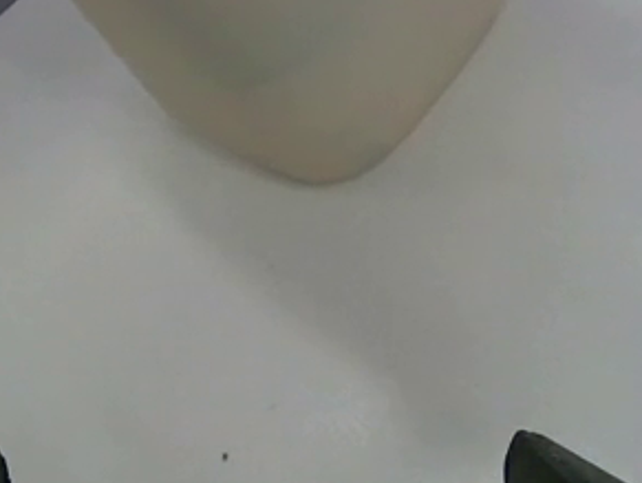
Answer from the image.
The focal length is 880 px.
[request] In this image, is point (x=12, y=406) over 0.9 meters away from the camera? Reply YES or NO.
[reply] NO
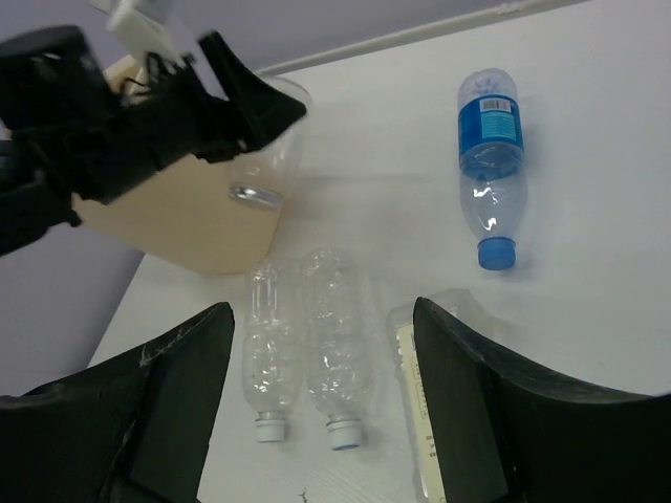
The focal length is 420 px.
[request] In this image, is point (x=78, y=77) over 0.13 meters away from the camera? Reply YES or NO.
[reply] YES
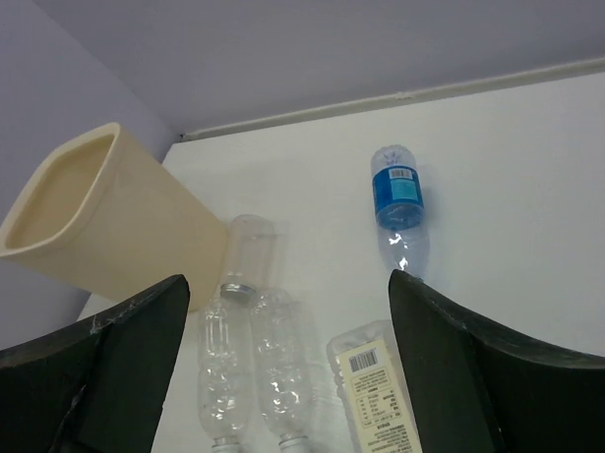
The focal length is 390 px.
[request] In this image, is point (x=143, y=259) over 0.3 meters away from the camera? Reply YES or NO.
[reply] YES
